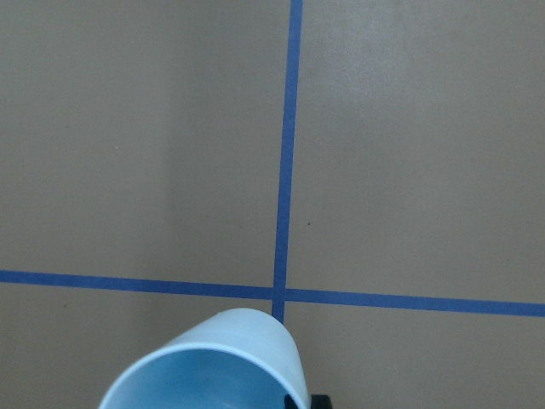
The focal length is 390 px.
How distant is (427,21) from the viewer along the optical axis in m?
0.313

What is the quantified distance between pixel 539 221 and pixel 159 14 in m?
0.346

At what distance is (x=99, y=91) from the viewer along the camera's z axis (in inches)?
12.95

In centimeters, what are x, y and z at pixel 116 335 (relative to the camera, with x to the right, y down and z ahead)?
(-12.7, 10.8, 32.0)

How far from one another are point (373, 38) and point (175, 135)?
178 millimetres

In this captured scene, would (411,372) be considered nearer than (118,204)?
Yes

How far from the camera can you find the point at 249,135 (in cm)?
31.9

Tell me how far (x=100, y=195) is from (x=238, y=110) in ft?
0.440

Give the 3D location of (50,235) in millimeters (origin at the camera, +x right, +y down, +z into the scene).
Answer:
(-185, 27, 327)

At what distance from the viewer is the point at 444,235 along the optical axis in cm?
30.6

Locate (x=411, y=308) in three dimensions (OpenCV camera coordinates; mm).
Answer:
(108, 82, 305)

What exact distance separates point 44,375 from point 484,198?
38.1 cm

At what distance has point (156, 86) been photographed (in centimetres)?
32.6

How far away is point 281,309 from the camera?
12.28 inches

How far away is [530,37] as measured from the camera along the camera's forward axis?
1.008 feet

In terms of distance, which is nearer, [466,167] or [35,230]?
[466,167]

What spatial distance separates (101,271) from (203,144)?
13.3 centimetres

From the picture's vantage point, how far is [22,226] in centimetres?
32.9

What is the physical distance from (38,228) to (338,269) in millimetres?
250

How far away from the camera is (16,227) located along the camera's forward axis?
1.079 ft
